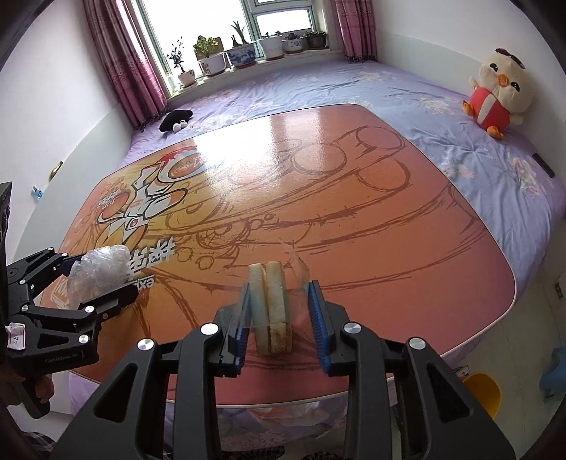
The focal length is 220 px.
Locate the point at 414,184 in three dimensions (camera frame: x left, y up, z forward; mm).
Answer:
(-124, 45, 174)

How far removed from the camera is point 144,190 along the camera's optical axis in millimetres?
257

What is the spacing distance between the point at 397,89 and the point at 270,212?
1350 mm

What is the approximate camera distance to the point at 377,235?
0.486 feet

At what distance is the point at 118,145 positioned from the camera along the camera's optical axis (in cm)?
100.2

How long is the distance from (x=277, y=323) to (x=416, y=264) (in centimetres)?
10.1

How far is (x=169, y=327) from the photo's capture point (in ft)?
0.42

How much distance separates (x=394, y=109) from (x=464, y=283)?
3.328 feet

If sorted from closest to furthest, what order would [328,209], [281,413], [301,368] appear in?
[301,368] < [328,209] < [281,413]

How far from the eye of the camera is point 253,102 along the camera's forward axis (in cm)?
111.7

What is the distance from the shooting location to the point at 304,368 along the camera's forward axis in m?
0.10

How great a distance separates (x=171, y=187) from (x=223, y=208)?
3.98 inches

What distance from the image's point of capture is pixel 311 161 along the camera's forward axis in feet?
0.72

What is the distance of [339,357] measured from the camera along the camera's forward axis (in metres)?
0.06

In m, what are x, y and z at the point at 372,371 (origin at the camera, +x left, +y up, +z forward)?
(-0.027, -0.042, 0.052)

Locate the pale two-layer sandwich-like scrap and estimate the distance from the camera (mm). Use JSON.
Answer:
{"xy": [271, 311], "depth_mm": 102}

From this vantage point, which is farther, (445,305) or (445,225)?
(445,225)

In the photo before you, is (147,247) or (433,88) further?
(433,88)
